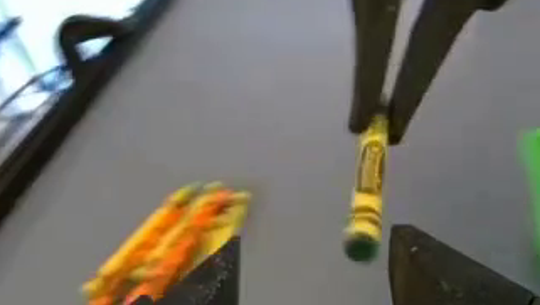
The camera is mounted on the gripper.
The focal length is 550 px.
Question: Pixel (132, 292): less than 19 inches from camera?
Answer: yes

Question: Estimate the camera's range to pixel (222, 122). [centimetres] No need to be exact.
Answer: 39

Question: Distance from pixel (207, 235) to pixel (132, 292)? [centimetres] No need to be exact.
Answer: 5

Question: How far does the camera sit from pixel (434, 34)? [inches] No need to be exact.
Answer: 7

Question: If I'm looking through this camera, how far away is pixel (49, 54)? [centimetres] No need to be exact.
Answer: 259

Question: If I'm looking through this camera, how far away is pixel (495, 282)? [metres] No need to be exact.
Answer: 0.08

